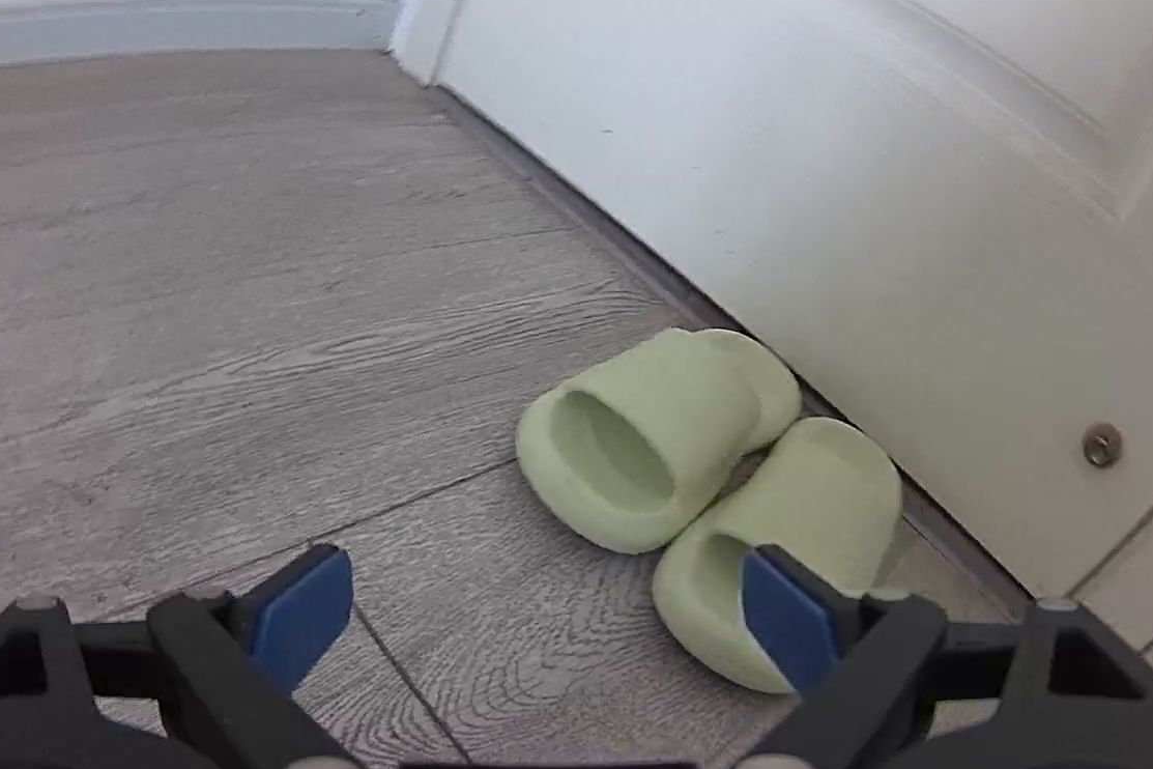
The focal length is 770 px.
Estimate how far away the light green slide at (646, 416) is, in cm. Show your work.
Actual size ~ 9.7 cm
Endpoints: (597, 365), (718, 489)
Size in pixels = sqrt((718 - 597)**2 + (489 - 365)**2) = 173 px
Depth = focal length * actual size / size in pixels = 770 * 9.7 / 173 = 43.2 cm
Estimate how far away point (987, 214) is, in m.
0.456
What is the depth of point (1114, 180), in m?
0.387
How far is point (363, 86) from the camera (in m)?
0.736
